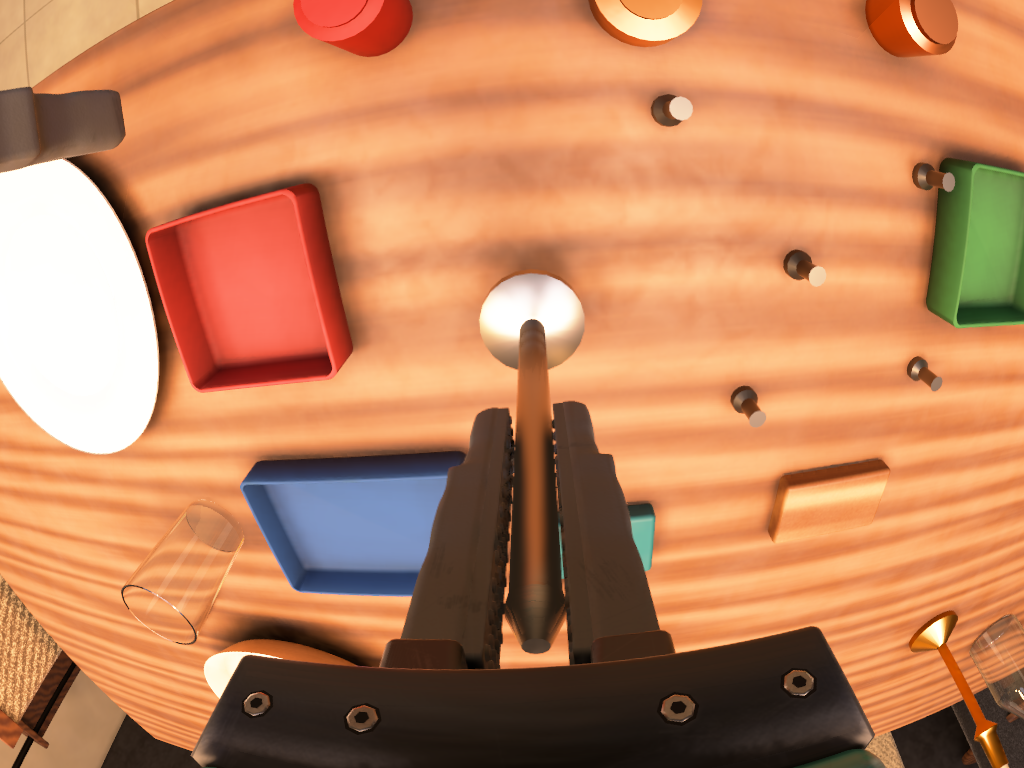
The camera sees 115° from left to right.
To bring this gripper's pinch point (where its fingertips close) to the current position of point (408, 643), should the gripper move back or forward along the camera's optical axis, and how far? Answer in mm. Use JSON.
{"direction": "back", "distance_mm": 96}

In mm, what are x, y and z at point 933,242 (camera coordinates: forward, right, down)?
(256, 287, -96)

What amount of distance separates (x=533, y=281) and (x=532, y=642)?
6.92 inches

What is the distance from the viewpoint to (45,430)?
336 mm

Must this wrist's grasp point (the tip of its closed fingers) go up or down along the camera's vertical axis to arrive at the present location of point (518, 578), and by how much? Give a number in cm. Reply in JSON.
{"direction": "down", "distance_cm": 2.7}

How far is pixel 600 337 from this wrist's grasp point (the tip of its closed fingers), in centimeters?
14.7

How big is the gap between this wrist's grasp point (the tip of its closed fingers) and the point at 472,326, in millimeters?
144

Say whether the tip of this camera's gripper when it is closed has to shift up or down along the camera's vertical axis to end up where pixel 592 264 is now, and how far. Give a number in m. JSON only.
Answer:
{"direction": "up", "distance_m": 0.082}

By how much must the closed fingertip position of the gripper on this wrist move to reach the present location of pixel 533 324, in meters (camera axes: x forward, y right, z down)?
(0.065, 0.003, -0.042)

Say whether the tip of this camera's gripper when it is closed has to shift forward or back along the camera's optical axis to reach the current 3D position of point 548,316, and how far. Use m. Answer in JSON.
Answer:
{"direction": "forward", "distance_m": 0.072}

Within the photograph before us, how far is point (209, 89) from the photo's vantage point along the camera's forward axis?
233 millimetres

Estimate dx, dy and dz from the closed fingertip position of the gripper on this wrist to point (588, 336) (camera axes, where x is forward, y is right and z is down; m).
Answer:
(0.133, 0.038, -0.043)

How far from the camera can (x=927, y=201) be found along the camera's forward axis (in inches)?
9.60

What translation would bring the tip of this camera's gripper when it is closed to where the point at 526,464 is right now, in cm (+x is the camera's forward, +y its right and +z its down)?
(-2.8, -0.3, 0.8)

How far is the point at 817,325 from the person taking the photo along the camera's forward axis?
290mm

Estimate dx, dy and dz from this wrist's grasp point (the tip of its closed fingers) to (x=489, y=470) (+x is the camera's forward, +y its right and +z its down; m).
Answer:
(-0.040, -0.013, 0.007)

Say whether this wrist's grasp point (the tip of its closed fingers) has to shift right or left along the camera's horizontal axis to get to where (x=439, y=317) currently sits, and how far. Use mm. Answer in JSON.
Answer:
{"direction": "left", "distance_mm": 50}

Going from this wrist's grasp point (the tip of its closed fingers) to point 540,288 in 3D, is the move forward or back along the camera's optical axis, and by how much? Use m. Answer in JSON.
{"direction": "forward", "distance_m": 0.070}
